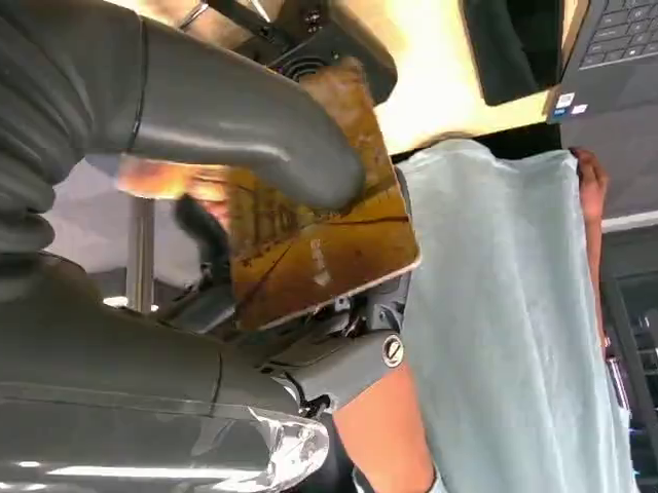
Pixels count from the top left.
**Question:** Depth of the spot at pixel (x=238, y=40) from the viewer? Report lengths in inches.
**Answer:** 15.6 in.

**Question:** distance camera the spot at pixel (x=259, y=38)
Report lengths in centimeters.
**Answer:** 33.8 cm.

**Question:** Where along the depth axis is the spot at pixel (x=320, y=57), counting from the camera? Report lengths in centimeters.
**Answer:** 35.4 cm.

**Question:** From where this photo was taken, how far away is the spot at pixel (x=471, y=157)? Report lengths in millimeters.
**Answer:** 560 mm.

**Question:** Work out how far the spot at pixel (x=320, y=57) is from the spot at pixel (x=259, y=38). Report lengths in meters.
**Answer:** 0.048 m.

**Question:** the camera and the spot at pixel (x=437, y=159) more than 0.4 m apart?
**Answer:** Yes.

